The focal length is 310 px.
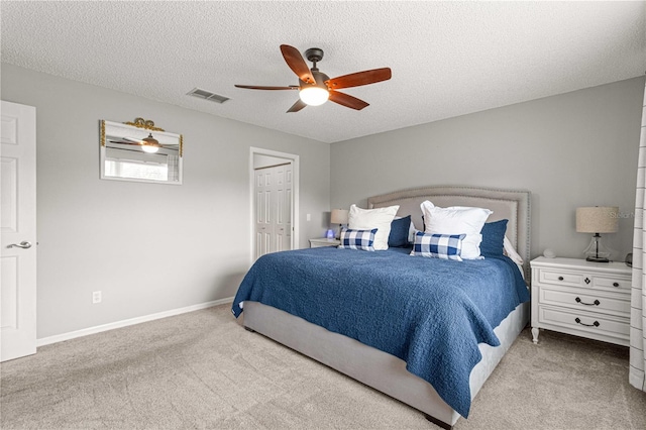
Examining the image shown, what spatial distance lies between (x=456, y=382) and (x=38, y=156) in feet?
12.2

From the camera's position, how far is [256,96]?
3.42 meters

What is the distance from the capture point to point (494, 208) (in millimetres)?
3584

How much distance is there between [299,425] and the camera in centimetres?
179

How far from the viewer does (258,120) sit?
4.30 meters

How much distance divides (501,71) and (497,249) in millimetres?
1664

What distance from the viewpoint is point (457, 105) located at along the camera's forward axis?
362cm

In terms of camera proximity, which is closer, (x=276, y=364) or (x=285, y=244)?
(x=276, y=364)

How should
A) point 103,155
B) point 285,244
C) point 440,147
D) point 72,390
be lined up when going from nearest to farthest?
point 72,390 < point 103,155 < point 440,147 < point 285,244

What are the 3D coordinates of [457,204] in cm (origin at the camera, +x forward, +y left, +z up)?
(389, -167, 13)

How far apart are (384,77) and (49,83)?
303 cm

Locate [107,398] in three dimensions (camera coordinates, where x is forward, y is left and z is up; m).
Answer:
(2.04, 1.40, -1.19)

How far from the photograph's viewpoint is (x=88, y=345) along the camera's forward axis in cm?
285

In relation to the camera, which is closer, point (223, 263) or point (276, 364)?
point (276, 364)

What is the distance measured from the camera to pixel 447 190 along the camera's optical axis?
13.2ft

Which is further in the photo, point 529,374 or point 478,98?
point 478,98

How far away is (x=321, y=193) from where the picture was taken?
5.50 metres

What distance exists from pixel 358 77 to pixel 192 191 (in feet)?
8.45

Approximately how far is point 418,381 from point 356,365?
0.48 meters

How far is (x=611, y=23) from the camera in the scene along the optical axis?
2061 mm

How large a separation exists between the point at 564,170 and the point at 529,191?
0.37m

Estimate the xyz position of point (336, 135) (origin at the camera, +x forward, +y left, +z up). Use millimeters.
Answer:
(5070, -220, 1279)

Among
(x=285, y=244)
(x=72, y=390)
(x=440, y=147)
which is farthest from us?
(x=285, y=244)
